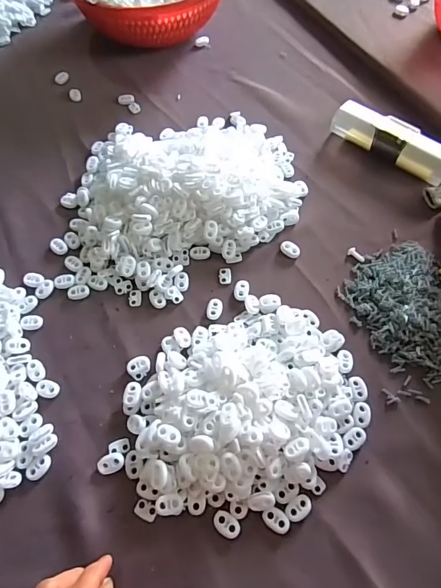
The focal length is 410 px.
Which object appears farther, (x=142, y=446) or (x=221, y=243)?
(x=221, y=243)

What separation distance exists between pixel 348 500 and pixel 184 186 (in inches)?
13.19

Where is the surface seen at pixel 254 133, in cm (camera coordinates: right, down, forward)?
(4.4, -21.0, 52.5)

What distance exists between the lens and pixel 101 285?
0.444 meters

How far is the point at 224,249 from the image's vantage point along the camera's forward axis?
45.3 cm

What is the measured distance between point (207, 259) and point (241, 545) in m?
0.268

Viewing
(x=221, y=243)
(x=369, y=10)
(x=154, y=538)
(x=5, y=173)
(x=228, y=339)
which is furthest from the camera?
(x=369, y=10)

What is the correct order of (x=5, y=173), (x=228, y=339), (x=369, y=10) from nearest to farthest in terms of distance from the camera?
1. (x=228, y=339)
2. (x=5, y=173)
3. (x=369, y=10)

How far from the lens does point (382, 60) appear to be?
591 millimetres

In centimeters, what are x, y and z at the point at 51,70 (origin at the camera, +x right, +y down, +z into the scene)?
(-26.0, -34.6, 61.4)

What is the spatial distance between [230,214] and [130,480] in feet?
0.912

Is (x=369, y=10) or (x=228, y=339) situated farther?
(x=369, y=10)

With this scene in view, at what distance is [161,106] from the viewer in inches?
22.66

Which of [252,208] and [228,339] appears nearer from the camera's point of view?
[228,339]

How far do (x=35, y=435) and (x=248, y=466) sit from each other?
0.633 feet

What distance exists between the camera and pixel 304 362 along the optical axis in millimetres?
386

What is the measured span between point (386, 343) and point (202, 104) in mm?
405

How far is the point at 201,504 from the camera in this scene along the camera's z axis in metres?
0.350

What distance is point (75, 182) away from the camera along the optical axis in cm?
50.6

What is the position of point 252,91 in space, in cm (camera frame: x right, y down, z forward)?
(4.7, -29.9, 58.9)

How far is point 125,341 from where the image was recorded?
0.419m

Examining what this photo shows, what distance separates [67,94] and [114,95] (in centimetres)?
7.1

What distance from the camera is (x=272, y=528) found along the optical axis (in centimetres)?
34.3
